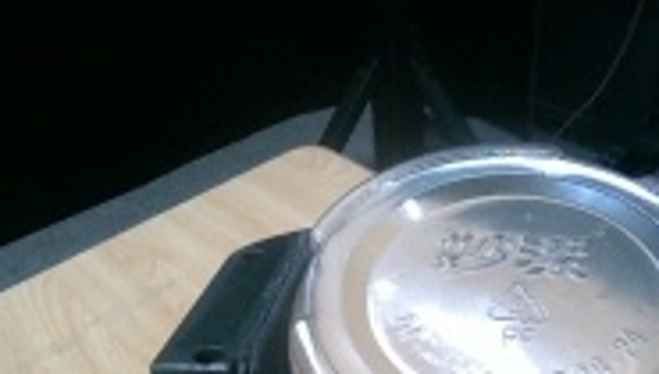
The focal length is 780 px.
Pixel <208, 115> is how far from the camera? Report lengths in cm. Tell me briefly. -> Along the camera's viewing axis, pixel <208, 115> is 132.6 cm out.
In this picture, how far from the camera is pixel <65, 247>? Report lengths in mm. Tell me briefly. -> In this image, the depth of pixel <65, 247> is roughly 1254 mm.
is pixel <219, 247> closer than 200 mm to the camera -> No
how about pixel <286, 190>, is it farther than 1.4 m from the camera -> No
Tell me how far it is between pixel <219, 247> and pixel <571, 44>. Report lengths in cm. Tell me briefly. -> Taking depth into account, pixel <219, 247> and pixel <571, 44> are 110.7 cm apart.
